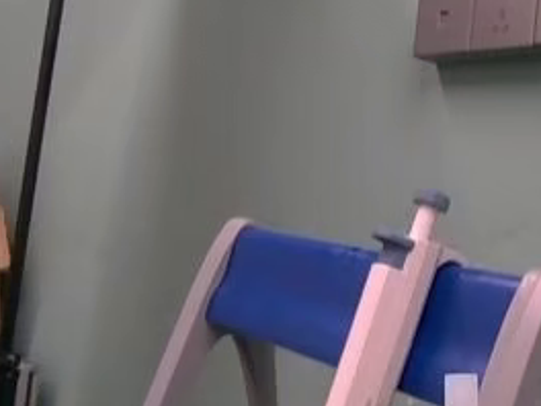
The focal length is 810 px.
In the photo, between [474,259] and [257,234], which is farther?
[474,259]

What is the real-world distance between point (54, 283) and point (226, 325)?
1320mm

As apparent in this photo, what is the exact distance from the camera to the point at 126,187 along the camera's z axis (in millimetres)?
1568

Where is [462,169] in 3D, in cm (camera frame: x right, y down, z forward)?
(21.8, -3.9, 90.1)

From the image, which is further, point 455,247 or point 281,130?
point 281,130

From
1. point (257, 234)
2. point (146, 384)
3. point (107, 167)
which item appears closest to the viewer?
point (257, 234)

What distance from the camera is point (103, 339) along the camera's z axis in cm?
157.8

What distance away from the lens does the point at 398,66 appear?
3.304 feet

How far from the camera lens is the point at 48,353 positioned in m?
1.771

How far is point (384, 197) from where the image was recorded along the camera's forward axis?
0.999 metres

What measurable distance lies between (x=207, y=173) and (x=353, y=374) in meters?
0.983

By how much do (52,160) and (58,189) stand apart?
0.276 ft

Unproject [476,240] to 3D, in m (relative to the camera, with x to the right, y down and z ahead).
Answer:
(0.227, 0.042, 0.872)

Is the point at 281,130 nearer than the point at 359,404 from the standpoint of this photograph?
No

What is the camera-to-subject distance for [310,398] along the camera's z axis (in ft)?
3.468

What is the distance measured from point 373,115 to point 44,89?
0.474m

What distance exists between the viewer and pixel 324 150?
1.107 meters

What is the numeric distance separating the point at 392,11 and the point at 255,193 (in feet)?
1.159

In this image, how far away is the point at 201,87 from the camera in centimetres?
138.9

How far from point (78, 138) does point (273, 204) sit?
71.7cm

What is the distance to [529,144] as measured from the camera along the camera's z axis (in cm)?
82.6

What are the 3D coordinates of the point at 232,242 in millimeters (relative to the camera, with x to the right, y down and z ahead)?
(-24, 27, 568)

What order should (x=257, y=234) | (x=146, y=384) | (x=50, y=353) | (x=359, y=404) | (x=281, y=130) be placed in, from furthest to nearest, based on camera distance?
1. (x=50, y=353)
2. (x=146, y=384)
3. (x=281, y=130)
4. (x=257, y=234)
5. (x=359, y=404)
